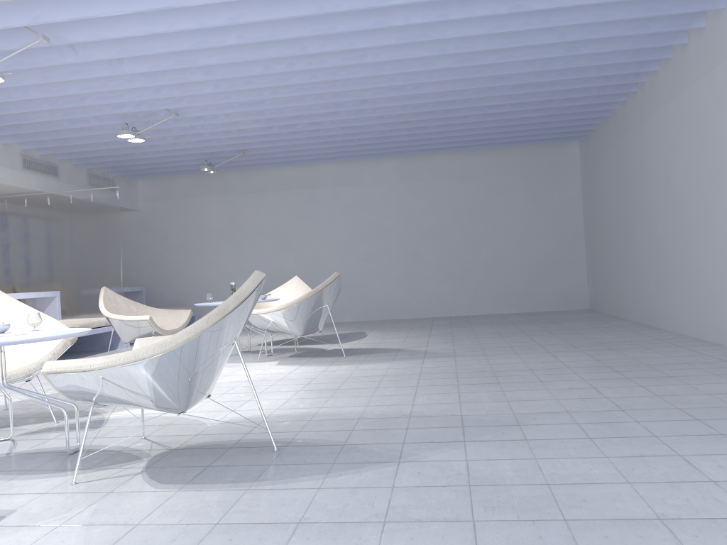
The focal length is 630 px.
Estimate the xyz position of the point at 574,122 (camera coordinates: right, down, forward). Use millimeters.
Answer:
(2675, -1908, 8000)

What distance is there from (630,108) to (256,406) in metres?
5.41

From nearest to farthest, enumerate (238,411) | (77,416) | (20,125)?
(77,416) < (238,411) < (20,125)

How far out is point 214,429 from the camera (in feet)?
10.1

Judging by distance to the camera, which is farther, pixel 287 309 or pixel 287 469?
pixel 287 309

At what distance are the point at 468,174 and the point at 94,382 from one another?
804 centimetres

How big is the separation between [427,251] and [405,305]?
904 millimetres

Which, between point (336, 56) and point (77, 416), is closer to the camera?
point (77, 416)

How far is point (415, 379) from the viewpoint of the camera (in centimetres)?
417

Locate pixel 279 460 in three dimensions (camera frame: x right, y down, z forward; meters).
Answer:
(-0.33, 0.74, 2.48)

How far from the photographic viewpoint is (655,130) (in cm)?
608

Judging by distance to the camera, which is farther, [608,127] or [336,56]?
[608,127]

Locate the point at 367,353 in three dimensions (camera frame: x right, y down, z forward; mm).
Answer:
(35, 735, 5691)

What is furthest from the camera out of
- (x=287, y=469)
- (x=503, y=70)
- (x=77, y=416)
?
(x=503, y=70)

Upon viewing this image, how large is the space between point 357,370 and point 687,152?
11.0ft

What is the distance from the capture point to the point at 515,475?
213 cm

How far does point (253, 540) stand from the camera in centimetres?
173

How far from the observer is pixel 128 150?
26.3ft

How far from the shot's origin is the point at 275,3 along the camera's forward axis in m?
4.19

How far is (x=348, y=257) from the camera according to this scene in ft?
32.5

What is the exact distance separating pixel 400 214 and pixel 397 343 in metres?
3.81

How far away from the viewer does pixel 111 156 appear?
843 cm

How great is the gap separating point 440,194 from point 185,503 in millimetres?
8091
